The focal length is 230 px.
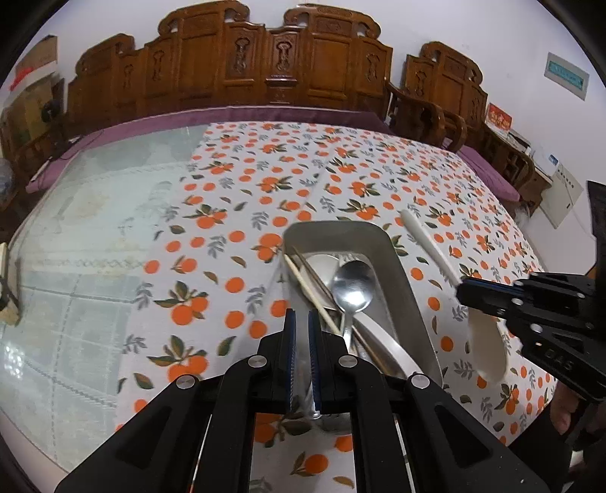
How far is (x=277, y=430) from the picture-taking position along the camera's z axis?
16.8 cm

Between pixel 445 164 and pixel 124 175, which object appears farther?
pixel 445 164

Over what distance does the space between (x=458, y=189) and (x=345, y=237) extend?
17.01 inches

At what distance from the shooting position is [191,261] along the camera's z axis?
26.9cm

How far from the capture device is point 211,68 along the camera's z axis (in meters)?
0.846

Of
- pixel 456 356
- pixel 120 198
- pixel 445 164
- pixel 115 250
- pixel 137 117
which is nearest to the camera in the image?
pixel 456 356

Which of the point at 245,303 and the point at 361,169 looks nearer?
the point at 245,303

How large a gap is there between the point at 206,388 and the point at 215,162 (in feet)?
1.437

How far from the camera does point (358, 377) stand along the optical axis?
0.071 metres

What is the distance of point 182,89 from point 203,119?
347mm

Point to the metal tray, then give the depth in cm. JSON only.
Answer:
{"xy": [392, 278], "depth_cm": 25.1}

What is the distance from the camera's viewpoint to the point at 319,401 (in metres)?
0.067

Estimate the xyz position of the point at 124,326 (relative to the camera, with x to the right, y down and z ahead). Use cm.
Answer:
(-21.0, 8.0, 20.6)

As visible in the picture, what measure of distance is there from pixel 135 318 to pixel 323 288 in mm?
217

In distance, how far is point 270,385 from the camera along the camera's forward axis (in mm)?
73

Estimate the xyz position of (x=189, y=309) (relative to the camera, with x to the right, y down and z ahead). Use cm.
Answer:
(-12.4, 5.6, 23.1)

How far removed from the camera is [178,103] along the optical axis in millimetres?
931

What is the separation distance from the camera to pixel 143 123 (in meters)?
0.856
